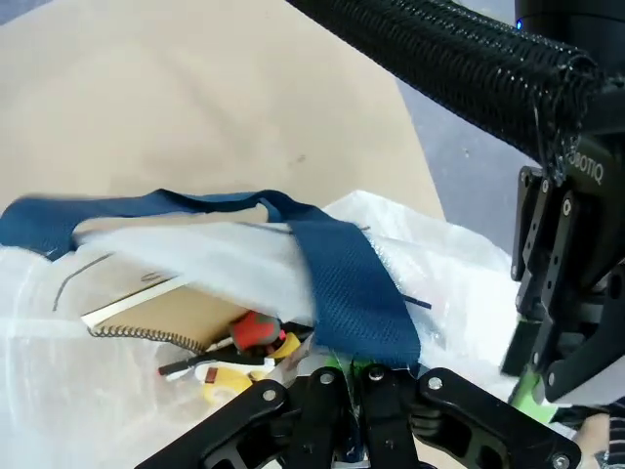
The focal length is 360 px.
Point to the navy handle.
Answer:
(352,283)

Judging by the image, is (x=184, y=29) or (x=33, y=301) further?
(x=184, y=29)

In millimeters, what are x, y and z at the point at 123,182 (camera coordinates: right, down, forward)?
(-188, -65, 329)

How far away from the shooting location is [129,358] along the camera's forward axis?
318mm

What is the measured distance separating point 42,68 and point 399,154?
45.7 cm

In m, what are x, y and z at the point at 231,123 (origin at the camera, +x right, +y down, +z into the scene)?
(-0.083, -0.134, 0.371)

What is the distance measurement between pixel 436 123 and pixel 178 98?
1.529 meters

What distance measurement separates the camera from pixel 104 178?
1.058 feet

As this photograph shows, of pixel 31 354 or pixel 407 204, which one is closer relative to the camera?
pixel 31 354

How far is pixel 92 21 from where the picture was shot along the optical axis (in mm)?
316

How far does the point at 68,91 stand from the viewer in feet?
1.014

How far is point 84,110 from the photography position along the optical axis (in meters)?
0.316

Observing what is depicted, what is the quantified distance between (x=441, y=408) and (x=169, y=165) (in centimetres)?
34.1

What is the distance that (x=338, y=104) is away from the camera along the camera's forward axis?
0.412 metres

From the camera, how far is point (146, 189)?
0.337m

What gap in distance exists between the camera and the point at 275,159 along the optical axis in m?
0.384

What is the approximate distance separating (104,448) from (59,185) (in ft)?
0.945
